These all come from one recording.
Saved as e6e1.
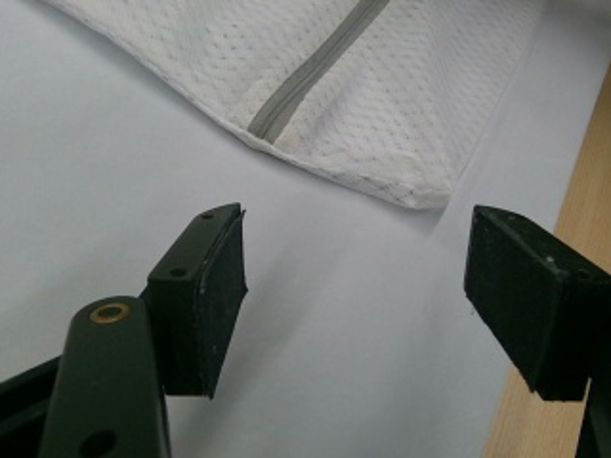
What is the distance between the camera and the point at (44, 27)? roughly 6.4 inches
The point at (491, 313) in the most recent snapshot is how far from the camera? roughly 3.6 inches
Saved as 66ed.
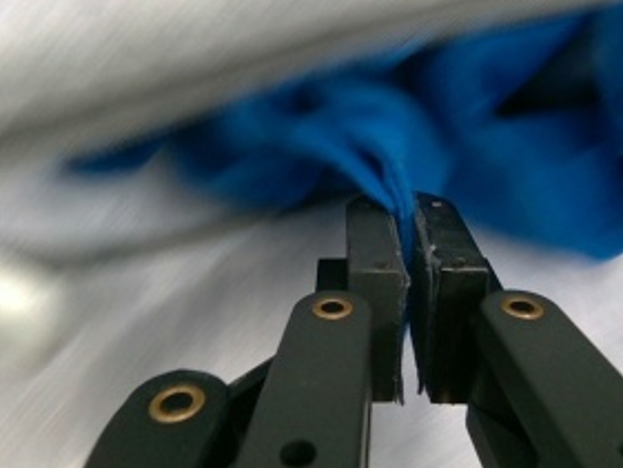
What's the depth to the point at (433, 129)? roughly 5.1 inches
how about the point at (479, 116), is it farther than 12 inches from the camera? nope
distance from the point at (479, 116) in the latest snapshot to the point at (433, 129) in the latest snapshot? roughly 0.5 inches
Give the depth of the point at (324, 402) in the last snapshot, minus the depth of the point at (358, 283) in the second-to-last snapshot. -3.8 inches
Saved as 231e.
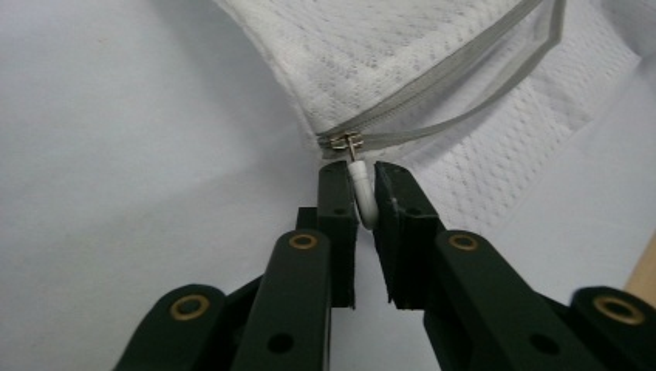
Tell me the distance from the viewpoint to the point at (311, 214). roughly 3.5 inches
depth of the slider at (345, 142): roughly 4.0 inches
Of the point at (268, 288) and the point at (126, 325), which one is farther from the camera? the point at (126, 325)
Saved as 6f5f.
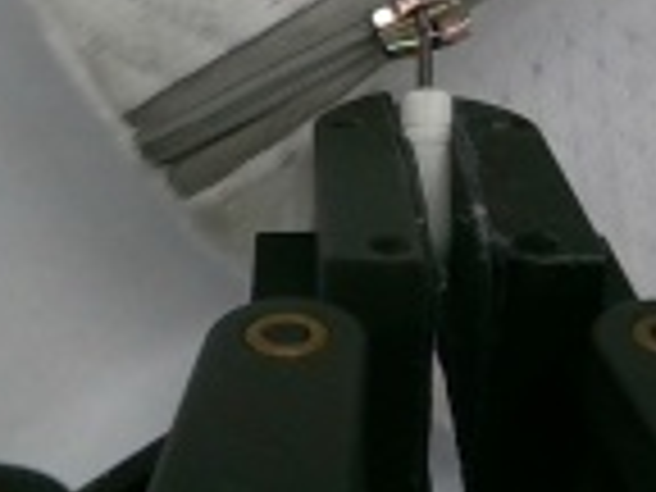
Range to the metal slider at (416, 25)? roughly 4.1 inches
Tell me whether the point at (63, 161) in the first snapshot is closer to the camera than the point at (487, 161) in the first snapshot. yep
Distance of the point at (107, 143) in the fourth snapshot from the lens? roughly 5.1 inches
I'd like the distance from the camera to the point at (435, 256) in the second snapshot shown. roughly 3.1 inches
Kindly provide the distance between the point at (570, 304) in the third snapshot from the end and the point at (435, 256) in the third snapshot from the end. roughly 3.1 inches
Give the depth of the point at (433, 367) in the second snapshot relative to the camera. roughly 3.3 inches
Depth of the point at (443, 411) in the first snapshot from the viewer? roughly 5.6 inches
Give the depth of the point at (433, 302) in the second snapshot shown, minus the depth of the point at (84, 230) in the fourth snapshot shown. -1.9 inches
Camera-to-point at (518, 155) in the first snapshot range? roughly 8.0 inches
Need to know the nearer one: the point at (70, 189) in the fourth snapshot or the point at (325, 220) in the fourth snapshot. the point at (325, 220) in the fourth snapshot
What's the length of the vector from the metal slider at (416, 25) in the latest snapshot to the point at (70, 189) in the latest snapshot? roughly 2.0 inches
